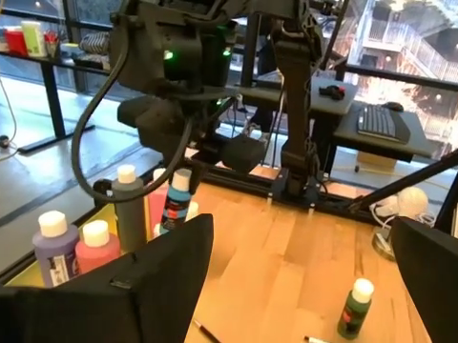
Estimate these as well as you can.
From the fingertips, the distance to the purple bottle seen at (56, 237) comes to 15.5 inches.
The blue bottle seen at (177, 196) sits 13.3 inches from the gripper's fingertips.
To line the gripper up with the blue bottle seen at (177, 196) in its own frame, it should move 5.5 inches left and 4.5 inches down.
